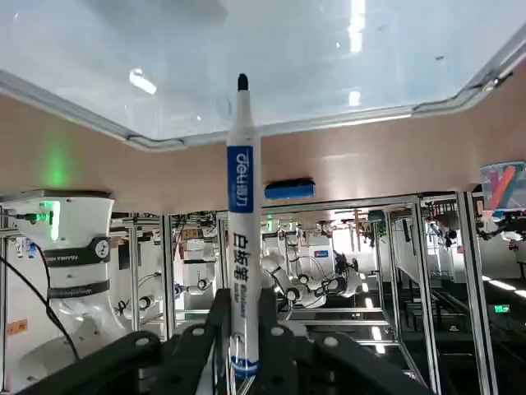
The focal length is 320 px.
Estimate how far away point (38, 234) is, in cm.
62.0
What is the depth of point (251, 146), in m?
0.128
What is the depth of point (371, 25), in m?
0.152
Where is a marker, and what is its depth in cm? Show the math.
Location: (243, 148)
Opposite edges: (243, 74), (246, 377)
Size in the image = sqrt((246 - 243)**2 + (377 - 74)**2) = 303 px
Actual size ~ 13.0 cm
Depth = focal length * actual size / size in the image = 320 * 13.0 / 303 = 13.7 cm
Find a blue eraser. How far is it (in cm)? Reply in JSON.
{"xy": [300, 188], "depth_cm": 66.2}
